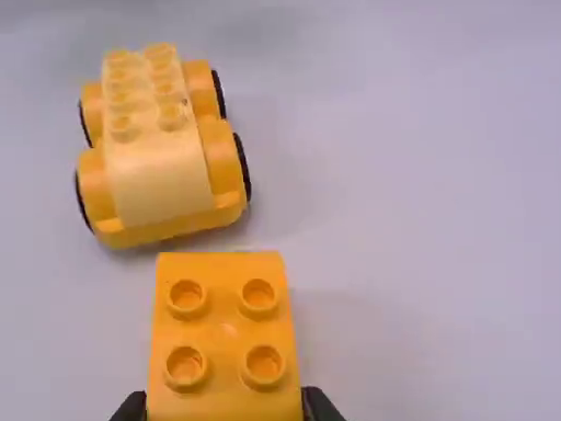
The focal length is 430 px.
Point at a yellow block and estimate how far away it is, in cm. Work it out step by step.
Pixel: (224, 388)
Edge pixels: (149, 379), (298, 379)
Apparent size = 298 − 149 = 149 px
True size ≈ 3.1 cm
Distance = focal length × true size ÷ apparent size = 430 × 3.1 ÷ 149 = 8.9 cm
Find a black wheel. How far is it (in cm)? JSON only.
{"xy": [239, 143], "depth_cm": 15.6}
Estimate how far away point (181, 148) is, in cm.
13.9
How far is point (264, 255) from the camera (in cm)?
10.9
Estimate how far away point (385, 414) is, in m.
0.12
